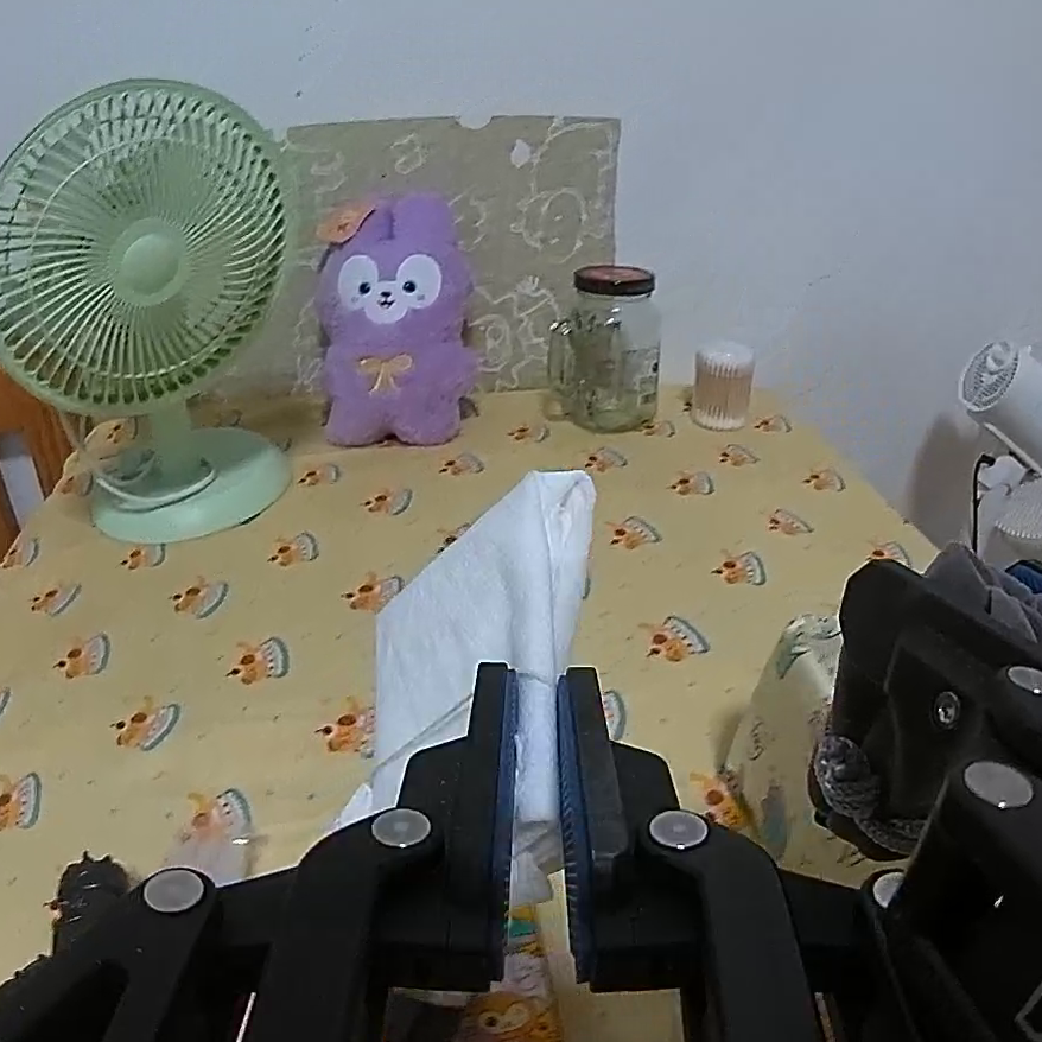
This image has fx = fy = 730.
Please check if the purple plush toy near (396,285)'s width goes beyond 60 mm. yes
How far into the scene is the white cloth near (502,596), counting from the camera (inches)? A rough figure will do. 6 in
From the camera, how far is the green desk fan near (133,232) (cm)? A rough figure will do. 36 cm
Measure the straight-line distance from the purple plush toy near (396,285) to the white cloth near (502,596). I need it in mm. 505 mm
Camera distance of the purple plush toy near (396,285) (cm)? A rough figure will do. 59 cm
